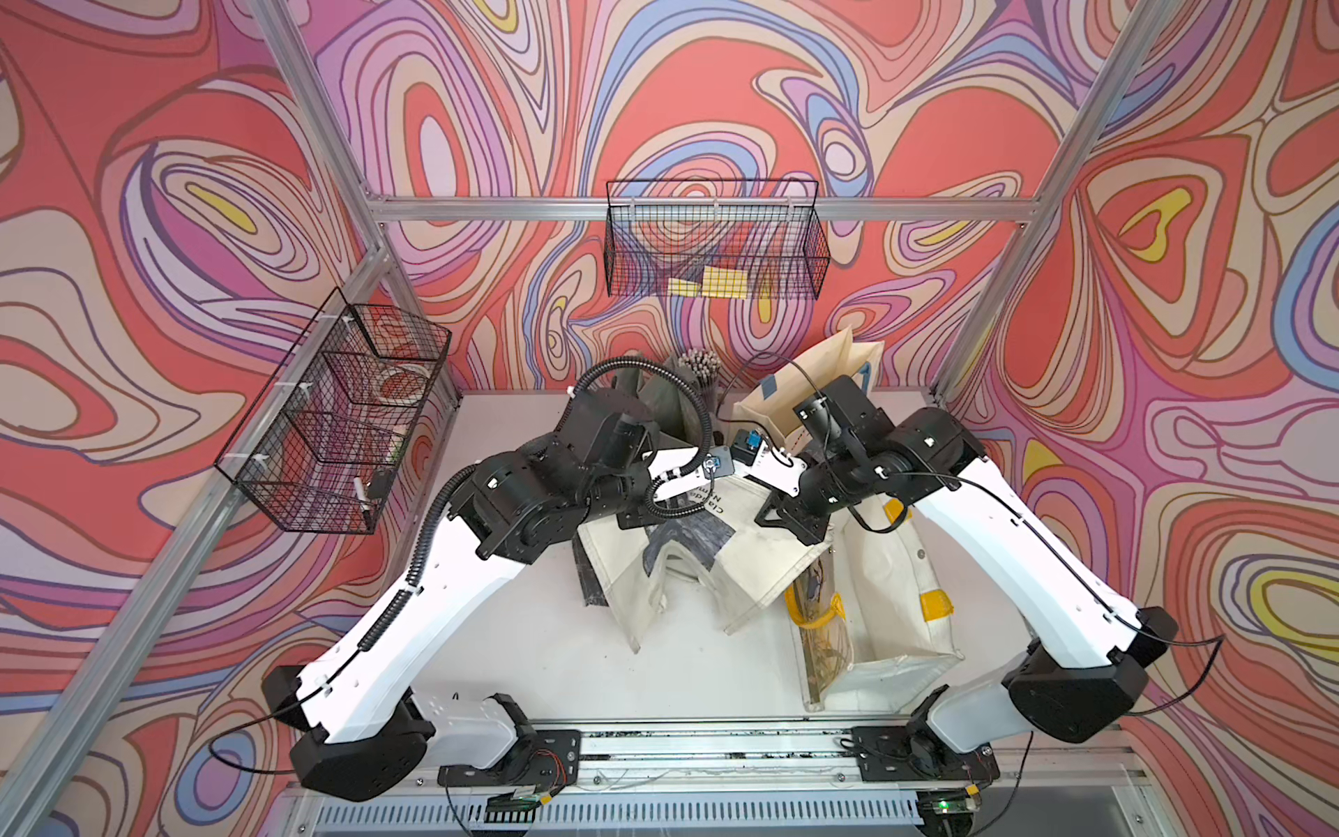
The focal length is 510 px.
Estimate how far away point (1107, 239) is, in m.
0.792
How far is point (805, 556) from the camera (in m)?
0.655
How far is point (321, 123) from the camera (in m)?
0.785
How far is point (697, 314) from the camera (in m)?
1.118
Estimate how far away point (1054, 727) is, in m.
0.453
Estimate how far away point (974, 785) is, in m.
0.722
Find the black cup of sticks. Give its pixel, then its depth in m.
(701, 365), 1.019 m
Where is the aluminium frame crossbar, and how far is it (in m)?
(614, 211), 0.896 m
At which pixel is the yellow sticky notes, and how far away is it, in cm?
(720, 282), 93.7 cm
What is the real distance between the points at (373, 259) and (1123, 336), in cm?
123.8
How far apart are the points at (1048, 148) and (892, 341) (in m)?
0.425
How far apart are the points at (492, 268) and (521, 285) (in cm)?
6.3
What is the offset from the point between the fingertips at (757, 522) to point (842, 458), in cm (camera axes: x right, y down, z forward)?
6.9, -9.0, -13.3
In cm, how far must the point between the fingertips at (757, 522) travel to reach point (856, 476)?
21.1
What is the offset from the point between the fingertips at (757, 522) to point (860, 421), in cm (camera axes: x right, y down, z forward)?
7.5, -12.8, -16.8
